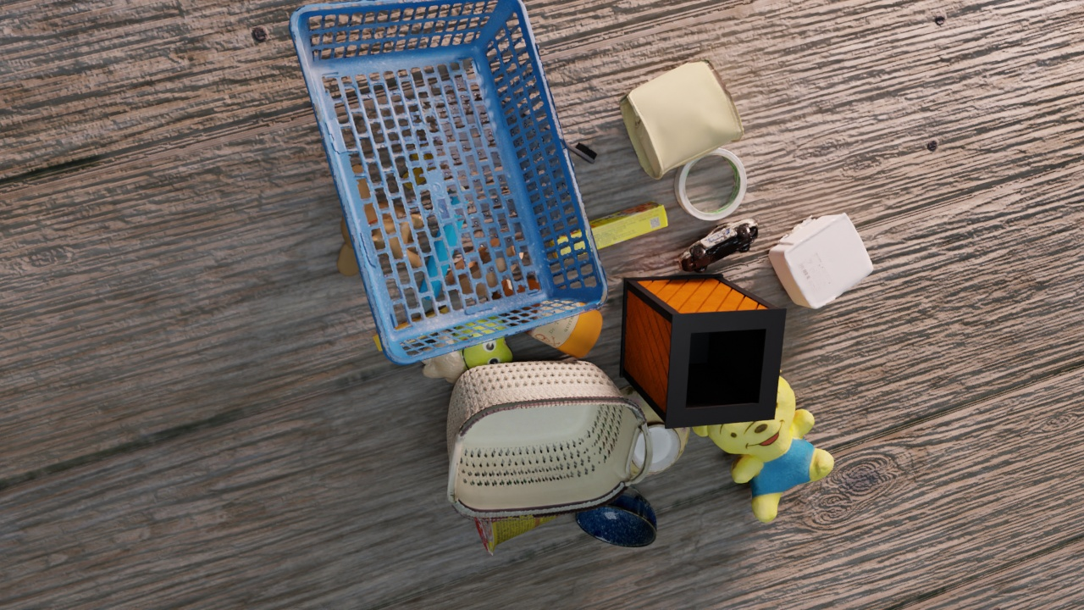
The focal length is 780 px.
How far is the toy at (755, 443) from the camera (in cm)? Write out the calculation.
Endpoints: (699, 426), (769, 522)
Real size ≈ 16.8 cm
Size in pixels = √((769 - 699)² + (522 - 426)²) = 119 px
Distance from the camera = focal length · real size / size in pixels = 780 · 16.8 / 119 = 110.1 cm
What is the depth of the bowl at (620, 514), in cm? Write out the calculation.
Endpoints: (574, 517), (656, 517)
Real size ≈ 11.3 cm
Size in pixels = 656 - 574 = 82 px
Distance from the camera = focal length · real size / size in pixels = 780 · 11.3 / 82 = 107.5 cm
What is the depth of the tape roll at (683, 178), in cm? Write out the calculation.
Endpoints: (674, 184), (747, 184)
Real size ≈ 9.5 cm
Size in pixels = 747 - 674 = 73 px
Distance from the camera = focal length · real size / size in pixels = 780 · 9.5 / 73 = 101.5 cm
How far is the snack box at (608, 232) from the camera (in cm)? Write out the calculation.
Endpoints: (548, 256), (667, 215)
Real size ≈ 15.8 cm
Size in pixels = √((667 - 548)² + (256 - 215)²) = 126 px
Distance from the camera = focal length · real size / size in pixels = 780 · 15.8 / 126 = 97.8 cm
